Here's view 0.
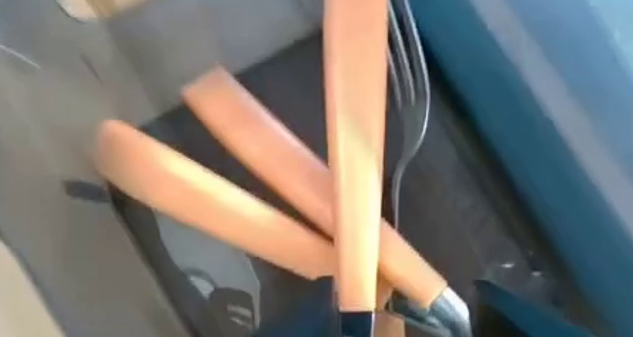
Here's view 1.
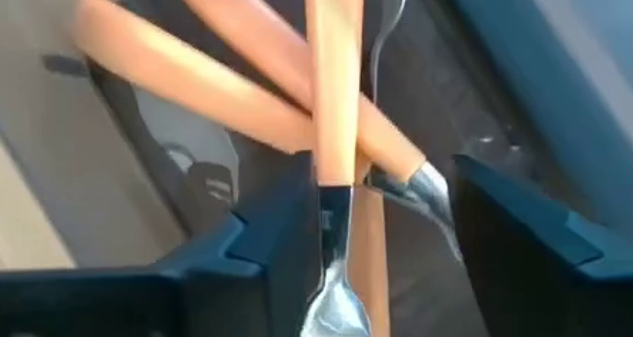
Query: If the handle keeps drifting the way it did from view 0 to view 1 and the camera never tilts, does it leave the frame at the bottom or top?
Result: Top.
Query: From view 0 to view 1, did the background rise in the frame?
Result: Yes.
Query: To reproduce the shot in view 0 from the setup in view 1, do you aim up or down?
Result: Up.
